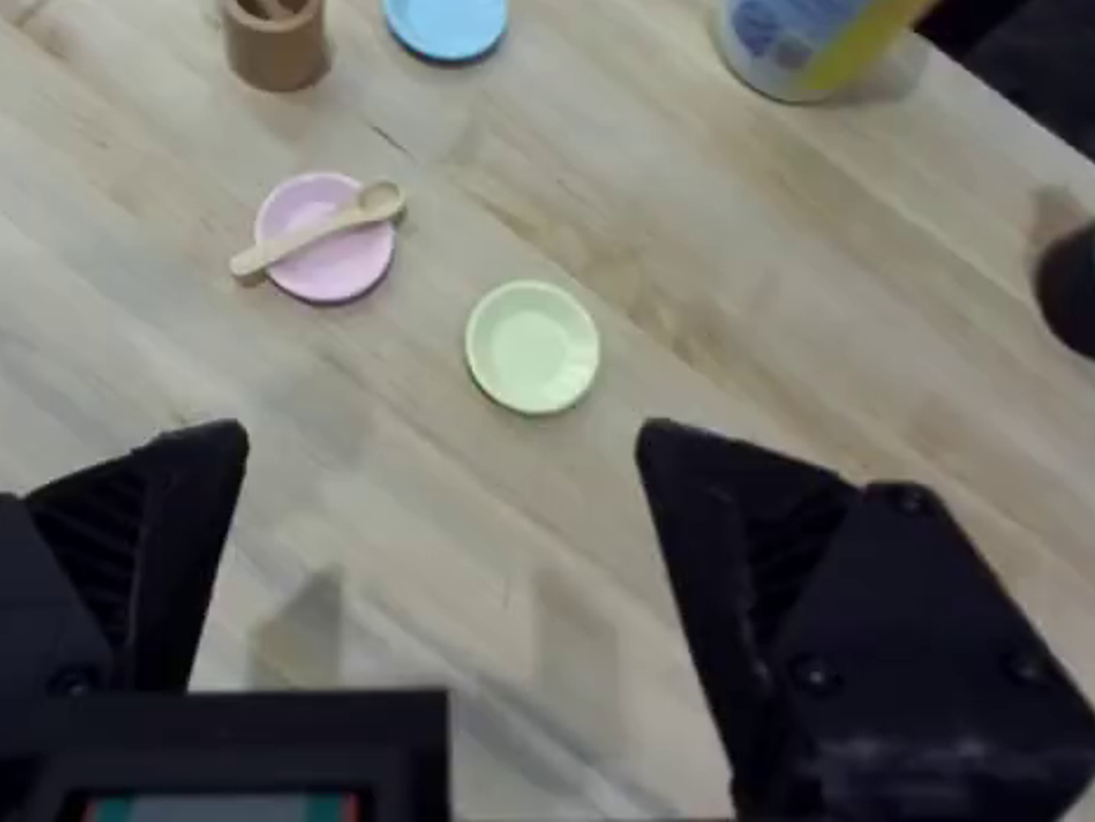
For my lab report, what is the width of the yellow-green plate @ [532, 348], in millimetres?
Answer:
Approx. 81 mm.
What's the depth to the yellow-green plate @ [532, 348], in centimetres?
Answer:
Approx. 50.1 cm.
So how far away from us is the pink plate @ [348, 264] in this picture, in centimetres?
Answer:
Approx. 49.4 cm.
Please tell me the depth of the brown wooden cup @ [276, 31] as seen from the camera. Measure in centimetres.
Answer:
Approx. 46.9 cm.
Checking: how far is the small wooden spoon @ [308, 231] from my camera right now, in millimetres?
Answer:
Approx. 486 mm.
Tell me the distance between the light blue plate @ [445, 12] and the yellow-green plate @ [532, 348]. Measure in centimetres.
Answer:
Approx. 22.7 cm.
